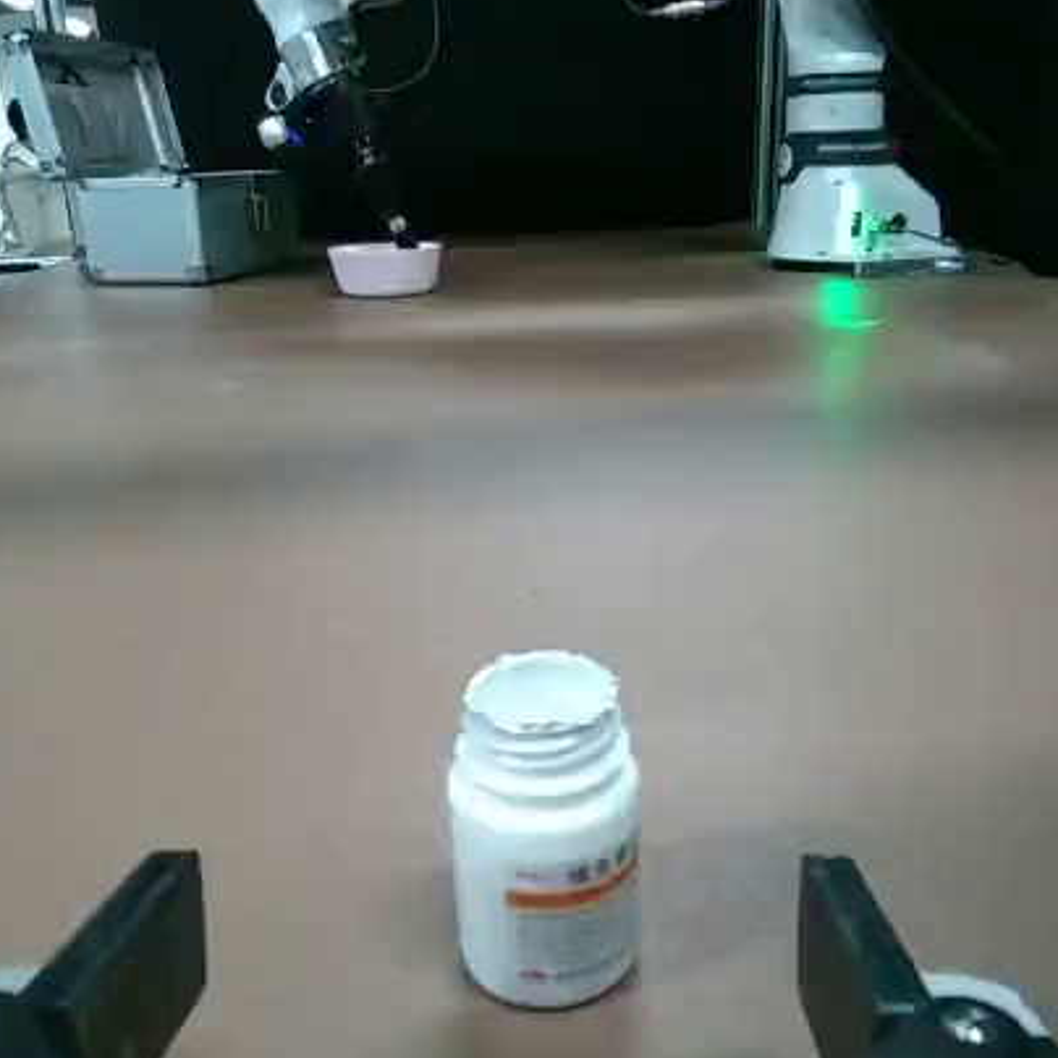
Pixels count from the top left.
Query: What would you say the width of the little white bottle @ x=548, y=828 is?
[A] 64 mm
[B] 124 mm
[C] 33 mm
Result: [C]
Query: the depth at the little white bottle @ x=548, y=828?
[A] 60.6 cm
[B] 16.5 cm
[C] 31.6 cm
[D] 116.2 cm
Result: [B]
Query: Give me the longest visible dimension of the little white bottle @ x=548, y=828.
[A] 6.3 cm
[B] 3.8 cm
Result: [A]
